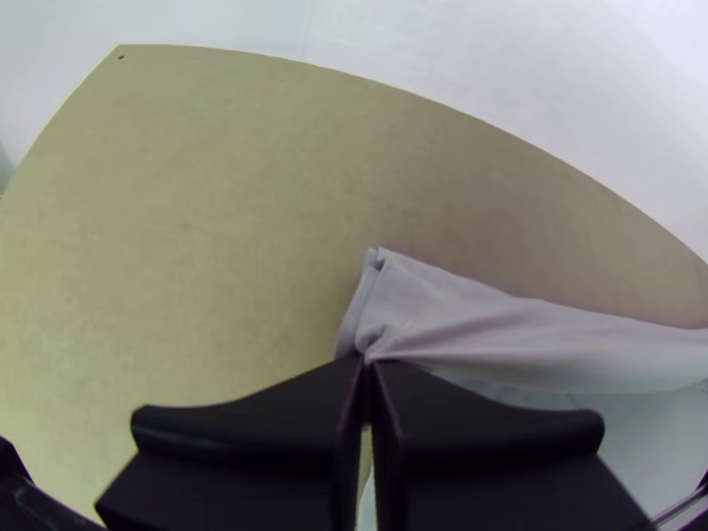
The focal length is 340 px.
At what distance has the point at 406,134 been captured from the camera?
26.5 cm

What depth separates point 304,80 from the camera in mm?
264

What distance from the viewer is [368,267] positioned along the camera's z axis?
20.5 centimetres

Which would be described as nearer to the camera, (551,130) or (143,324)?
(143,324)

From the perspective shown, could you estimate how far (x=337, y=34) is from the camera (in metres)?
0.255

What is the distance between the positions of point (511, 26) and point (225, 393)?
34.5 centimetres

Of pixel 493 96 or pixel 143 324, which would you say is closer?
pixel 143 324

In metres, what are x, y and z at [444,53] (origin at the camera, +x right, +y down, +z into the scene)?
(0.080, -0.193, 0.257)

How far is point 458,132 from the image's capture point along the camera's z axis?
0.285 meters

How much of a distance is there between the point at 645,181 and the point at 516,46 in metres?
0.280

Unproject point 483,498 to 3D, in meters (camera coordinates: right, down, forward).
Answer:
(0.016, 0.030, 0.034)

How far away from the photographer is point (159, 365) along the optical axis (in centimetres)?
15.4

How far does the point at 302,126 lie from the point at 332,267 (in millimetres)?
117

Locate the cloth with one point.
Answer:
(528, 338)

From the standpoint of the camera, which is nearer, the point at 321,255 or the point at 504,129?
the point at 321,255

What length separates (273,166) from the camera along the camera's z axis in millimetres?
219

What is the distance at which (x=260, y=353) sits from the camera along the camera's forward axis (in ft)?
0.560

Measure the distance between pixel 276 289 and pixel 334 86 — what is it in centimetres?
19.2
